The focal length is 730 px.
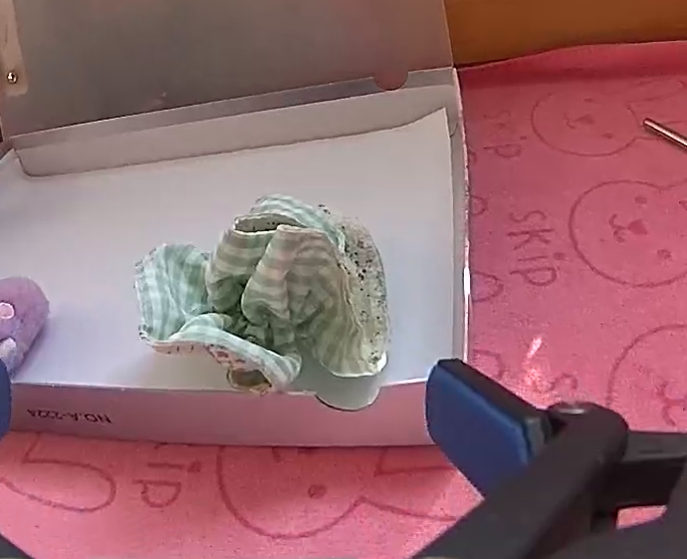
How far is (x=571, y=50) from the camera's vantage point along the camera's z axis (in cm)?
42.7

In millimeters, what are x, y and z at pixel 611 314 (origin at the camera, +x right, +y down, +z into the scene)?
(107, 16, 282)

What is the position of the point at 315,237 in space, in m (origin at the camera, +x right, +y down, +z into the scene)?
(-0.009, -0.013, 0.236)

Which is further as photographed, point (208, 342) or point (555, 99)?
point (555, 99)

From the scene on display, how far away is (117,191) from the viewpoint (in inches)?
16.92

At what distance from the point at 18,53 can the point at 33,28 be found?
0.070ft

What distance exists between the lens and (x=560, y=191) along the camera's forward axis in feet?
1.148

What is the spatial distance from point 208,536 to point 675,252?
0.219m

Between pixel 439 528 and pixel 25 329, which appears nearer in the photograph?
pixel 439 528

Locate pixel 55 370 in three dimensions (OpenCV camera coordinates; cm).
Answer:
(-12.4, 4.2, 30.7)

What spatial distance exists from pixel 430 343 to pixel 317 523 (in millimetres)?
83

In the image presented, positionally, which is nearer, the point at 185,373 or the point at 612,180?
the point at 185,373

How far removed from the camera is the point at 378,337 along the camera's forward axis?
0.858ft

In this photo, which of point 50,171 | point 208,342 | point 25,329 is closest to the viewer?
point 208,342

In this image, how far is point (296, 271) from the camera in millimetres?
237

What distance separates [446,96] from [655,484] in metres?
0.338

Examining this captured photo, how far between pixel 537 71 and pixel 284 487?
1.012ft

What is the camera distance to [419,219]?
346 millimetres

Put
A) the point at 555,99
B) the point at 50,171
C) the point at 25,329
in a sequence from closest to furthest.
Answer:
the point at 25,329 → the point at 555,99 → the point at 50,171

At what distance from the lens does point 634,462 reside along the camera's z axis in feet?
0.285

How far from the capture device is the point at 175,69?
0.448 m

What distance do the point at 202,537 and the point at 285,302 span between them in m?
0.084

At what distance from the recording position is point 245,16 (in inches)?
16.80
